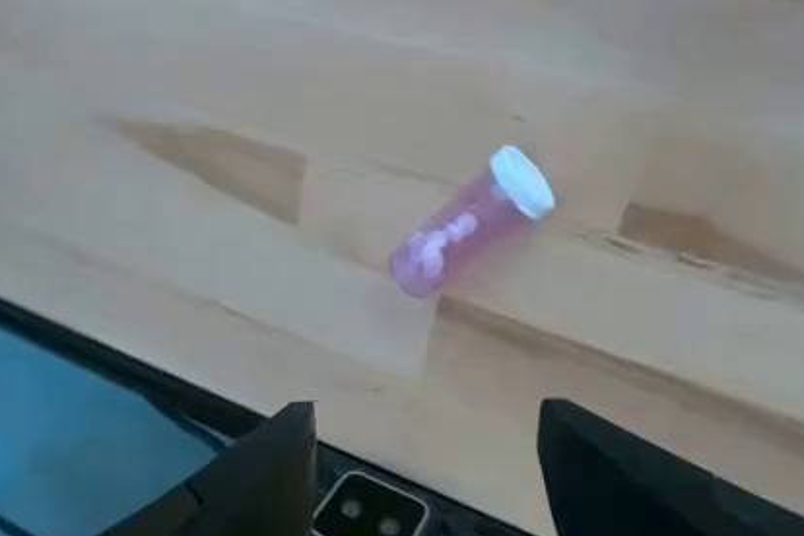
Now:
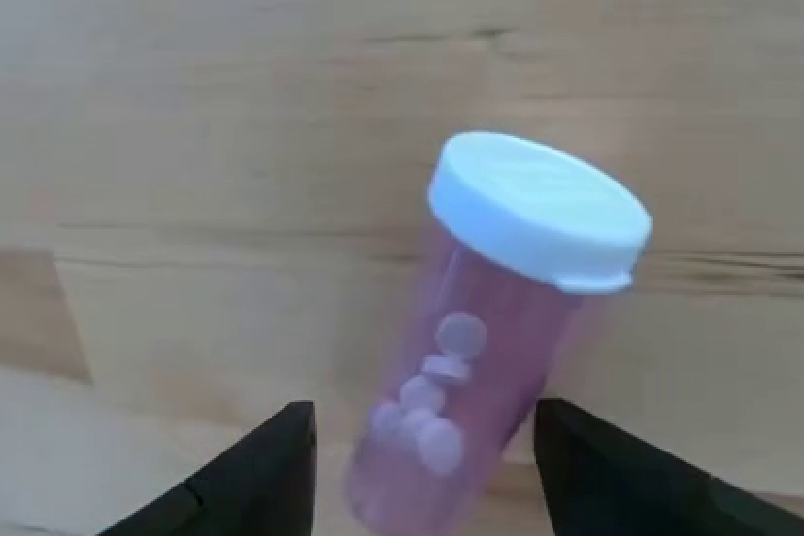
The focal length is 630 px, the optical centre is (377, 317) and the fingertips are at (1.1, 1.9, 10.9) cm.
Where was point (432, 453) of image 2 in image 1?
[429, 265]
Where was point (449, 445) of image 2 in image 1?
[437, 265]
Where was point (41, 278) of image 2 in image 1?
[296, 168]
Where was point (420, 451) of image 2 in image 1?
[424, 262]
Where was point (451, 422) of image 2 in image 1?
[442, 256]
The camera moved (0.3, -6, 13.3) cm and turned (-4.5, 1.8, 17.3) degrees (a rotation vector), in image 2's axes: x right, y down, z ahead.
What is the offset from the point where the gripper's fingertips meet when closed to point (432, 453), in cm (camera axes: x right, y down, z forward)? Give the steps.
Same point in image 1: (429, 265)
Lens distortion: small
With the camera's turn undone = (429, 265) rotated by (4.5, -1.8, -17.3) degrees = (384, 205)
Shift in y = 205 - 453 = -248 px
Pixels from centre = 205 - 317 = -112 px
Depth = (focal length * move down - pixels from centre * move ahead) / shift = (630 * (-6) - (-112) * 13.3) / (-248) = (-3780 - (-1489.6)) / (-248) = -2290.4 / (-248) = 9.2 cm
Right of the camera = (x - centre x) * depth / focal length = (432 - 377) * 9.2 / 630 = 0.8 cm
Down from the camera = (y - centre y) * depth / focal length = (453 - 317) * 9.2 / 630 = 2.0 cm
From the fingertips = (right, down, depth) - fingertips = (0.8, 2.0, 9.2) - (1.1, 1.9, 10.9) = (-0.3, 0.1, -1.7) cm
Between the fingers? yes
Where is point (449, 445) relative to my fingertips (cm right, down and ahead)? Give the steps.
Same point in image 1: (437, 265)
Lens distortion: small
With the camera's turn undone = (437, 265) rotated by (4.5, -1.8, -17.3) degrees = (392, 203)
Shift in y = 203 - 445 = -242 px
Pixels from centre = 203 - 317 = -114 px
Depth = (focal length * move down - pixels from centre * move ahead) / shift = (630 * (-6) - (-114) * 13.3) / (-242) = (-3780 - (-1516.2)) / (-242) = -2263.8 / (-242) = 9.4 cm
Right of the camera = (x - centre x) * depth / focal length = (449 - 377) * 9.4 / 630 = 1.1 cm
Down from the camera = (y - centre y) * depth / focal length = (445 - 317) * 9.4 / 630 = 1.9 cm
From the fingertips = (right, down, depth) - fingertips = (1.1, 1.9, 9.4) - (1.1, 1.9, 10.9) = (0.0, 0.0, -1.5) cm
Between the fingers? yes
